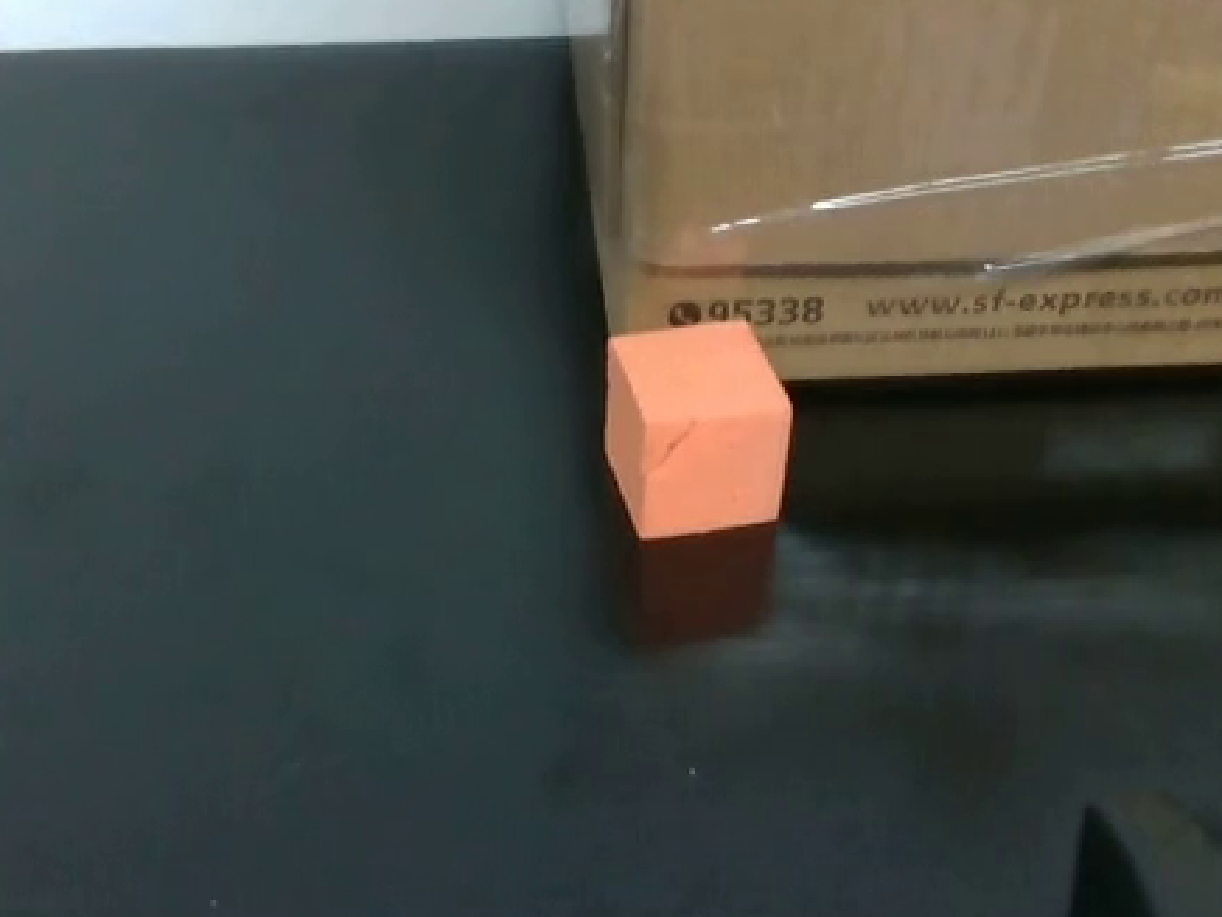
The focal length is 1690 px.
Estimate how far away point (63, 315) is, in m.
0.49
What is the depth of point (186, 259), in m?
0.51
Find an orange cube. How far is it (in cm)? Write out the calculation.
Location: (699, 405)
Edges: (686, 330), (711, 530)
Span in the image = sqrt((711 - 686)**2 + (530 - 330)**2) = 202 px
True span ~ 5.0 cm
Distance = focal length * true span / span in the image = 1690 * 5.0 / 202 = 41.8 cm
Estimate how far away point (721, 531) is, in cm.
41.4
